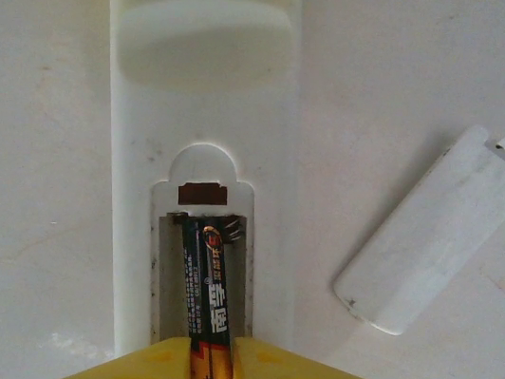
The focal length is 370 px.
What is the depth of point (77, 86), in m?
0.108
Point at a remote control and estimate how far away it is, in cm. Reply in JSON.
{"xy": [205, 137], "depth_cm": 9.0}
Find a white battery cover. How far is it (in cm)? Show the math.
Location: (426, 243)
Endpoints: (403, 199), (468, 258)
Size in pixels = √((468 − 403)² + (258 − 199)²) = 88 px
Real size ≈ 2.5 cm
Distance from the camera = focal length × real size ÷ size in pixels = 370 × 2.5 ÷ 88 = 10.5 cm
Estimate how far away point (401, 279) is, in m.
0.108
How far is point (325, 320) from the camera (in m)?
0.113
